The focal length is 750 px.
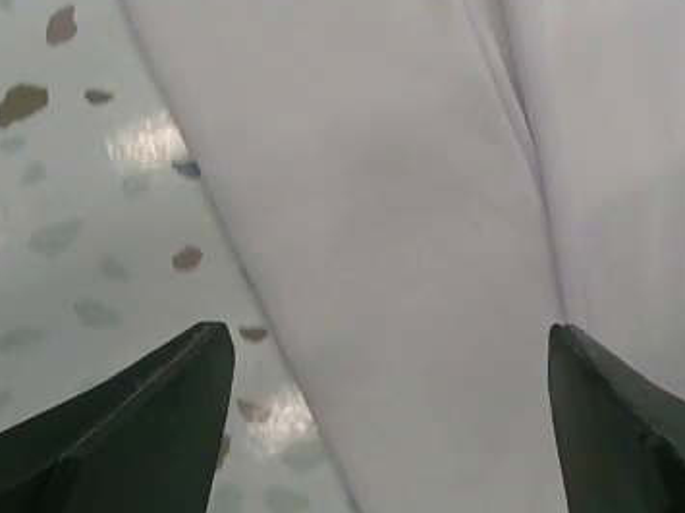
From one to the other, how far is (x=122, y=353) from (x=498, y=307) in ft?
0.465

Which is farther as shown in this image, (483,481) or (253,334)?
(483,481)

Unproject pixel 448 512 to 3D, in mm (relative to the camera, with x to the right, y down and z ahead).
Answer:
(42, 101, 300)

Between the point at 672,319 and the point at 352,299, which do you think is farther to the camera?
the point at 672,319

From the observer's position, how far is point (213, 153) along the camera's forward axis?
0.887 ft

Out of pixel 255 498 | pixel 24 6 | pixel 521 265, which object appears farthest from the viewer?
pixel 521 265

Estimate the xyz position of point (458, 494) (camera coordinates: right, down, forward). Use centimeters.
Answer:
(4.6, 9.4, 30.0)

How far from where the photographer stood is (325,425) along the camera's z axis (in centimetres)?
28.6

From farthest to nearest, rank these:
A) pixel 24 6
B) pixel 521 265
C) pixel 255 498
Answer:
pixel 521 265
pixel 255 498
pixel 24 6

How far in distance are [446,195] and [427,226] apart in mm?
14

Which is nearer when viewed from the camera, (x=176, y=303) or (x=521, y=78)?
(x=176, y=303)

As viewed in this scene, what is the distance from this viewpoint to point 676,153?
0.317 metres

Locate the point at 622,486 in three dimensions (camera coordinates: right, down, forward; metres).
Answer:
(0.035, 0.029, 0.093)

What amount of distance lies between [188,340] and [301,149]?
15.4 cm

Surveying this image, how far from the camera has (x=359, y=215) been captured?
28.5 centimetres

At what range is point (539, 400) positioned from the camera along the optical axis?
0.307 metres

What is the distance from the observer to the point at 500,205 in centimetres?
29.8

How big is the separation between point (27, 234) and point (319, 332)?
10.4cm

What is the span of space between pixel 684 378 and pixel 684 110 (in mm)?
120

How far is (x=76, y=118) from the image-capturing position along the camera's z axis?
0.851 ft

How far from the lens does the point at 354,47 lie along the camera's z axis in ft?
0.920

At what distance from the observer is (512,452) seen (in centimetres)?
30.5

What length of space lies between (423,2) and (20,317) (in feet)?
0.597
